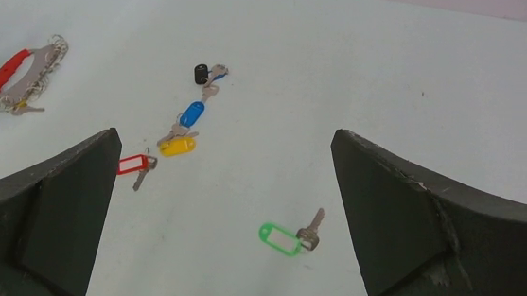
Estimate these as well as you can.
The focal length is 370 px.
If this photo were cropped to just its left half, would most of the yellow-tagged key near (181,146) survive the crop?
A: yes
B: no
A
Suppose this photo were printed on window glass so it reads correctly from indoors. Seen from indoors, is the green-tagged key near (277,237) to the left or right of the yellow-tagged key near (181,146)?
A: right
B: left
A
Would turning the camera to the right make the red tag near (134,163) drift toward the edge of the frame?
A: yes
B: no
A
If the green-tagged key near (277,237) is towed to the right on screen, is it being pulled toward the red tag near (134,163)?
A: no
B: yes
A
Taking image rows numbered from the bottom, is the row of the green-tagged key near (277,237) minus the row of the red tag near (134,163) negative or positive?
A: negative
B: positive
A
